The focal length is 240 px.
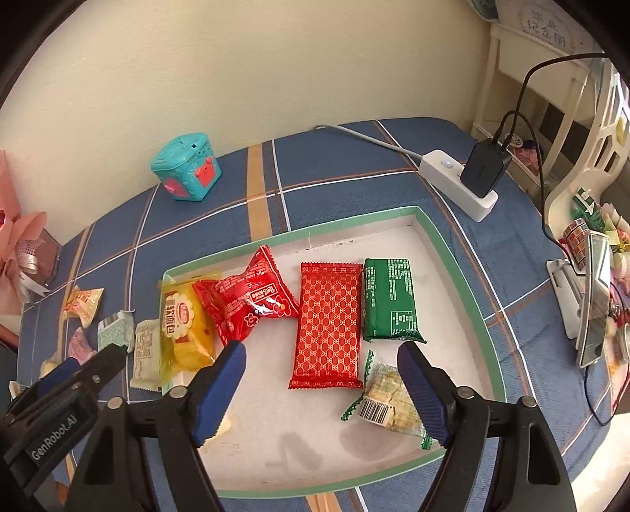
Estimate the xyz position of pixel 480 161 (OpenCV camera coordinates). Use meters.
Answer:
(0.183, -0.131, 0.206)

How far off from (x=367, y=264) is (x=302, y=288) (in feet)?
0.210

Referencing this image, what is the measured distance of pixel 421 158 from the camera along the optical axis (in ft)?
0.922

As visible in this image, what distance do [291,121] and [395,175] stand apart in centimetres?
21.0

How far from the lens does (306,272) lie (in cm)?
23.5

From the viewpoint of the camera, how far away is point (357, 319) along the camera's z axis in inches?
8.07

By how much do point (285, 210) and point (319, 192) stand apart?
0.050 metres

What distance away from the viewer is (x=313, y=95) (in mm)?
323

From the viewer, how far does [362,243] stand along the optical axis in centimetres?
25.4

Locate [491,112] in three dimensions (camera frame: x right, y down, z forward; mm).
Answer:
(388, -372, 341)

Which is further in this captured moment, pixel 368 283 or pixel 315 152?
pixel 315 152

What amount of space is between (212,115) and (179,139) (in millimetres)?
76

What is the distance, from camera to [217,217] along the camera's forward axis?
291 mm

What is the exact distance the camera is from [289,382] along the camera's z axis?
196 mm

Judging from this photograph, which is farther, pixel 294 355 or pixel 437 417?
pixel 294 355

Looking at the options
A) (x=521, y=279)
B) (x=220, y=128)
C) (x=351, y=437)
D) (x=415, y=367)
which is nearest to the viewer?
(x=415, y=367)

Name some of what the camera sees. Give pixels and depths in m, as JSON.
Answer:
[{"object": "power strip", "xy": [456, 181], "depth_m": 0.256}]

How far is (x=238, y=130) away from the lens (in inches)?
13.58
